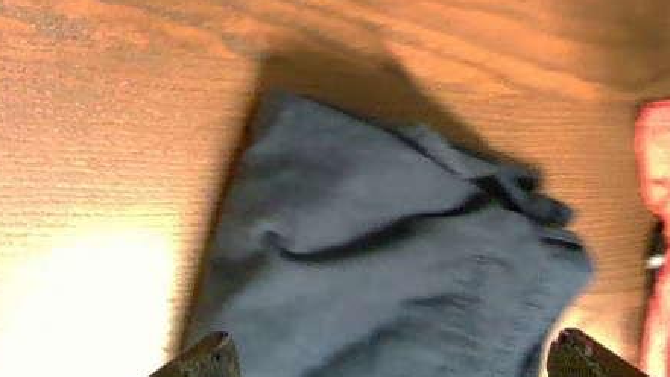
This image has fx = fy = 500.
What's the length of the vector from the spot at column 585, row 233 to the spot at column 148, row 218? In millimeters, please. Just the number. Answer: 333
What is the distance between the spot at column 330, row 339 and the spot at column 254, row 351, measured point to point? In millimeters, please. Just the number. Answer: 33
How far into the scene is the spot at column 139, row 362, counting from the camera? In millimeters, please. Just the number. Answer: 271
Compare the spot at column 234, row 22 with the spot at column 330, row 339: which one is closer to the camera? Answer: spot at column 330, row 339
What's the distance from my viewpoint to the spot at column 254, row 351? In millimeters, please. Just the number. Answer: 219
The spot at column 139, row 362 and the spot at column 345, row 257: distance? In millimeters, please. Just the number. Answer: 129
